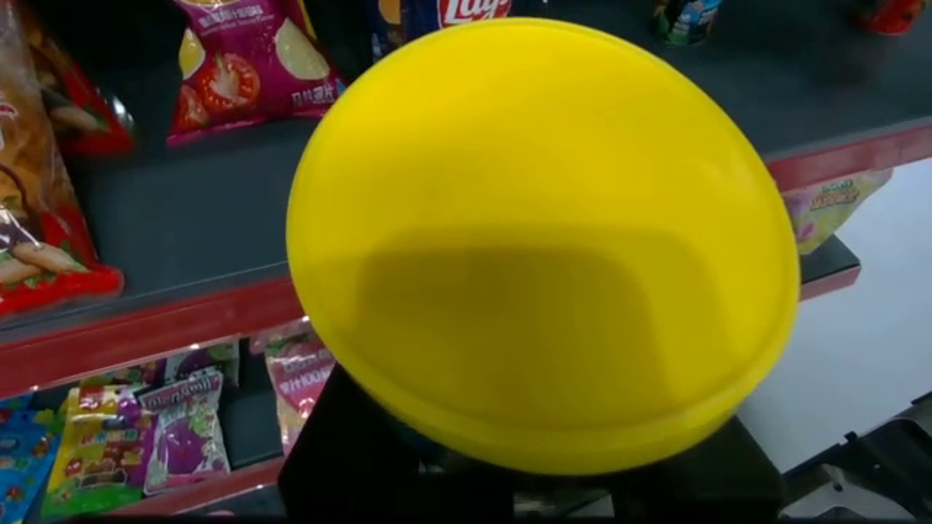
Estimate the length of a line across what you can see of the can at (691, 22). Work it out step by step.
True size ≈ 5.9 cm
Edge pixels: (656, 22), (712, 22)
Size in the image = 712 − 656 = 56 px
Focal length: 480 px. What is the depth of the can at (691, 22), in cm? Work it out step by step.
Depth = focal length × true size ÷ size in the image = 480 × 5.9 ÷ 56 = 50.6 cm
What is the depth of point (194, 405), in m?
0.649
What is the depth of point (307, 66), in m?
0.400
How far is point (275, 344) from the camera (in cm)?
70.1
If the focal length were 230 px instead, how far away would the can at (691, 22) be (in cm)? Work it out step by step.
Depth = focal length × true size ÷ size in the image = 230 × 5.9 ÷ 56 = 24.2 cm
